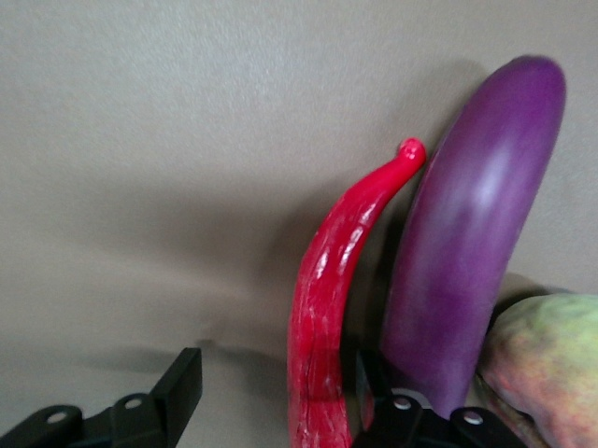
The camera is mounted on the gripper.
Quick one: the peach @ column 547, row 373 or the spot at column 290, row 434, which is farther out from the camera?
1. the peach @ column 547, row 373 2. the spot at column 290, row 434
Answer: 2.
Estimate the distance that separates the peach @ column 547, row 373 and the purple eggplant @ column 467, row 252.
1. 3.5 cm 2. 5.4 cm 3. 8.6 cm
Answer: 2.
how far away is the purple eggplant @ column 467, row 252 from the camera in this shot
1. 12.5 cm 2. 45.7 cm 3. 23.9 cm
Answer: 1.
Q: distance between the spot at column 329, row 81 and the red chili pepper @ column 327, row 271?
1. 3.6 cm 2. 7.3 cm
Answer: 2.
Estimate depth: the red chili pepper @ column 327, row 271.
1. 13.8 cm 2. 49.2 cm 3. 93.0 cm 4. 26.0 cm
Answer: 1.
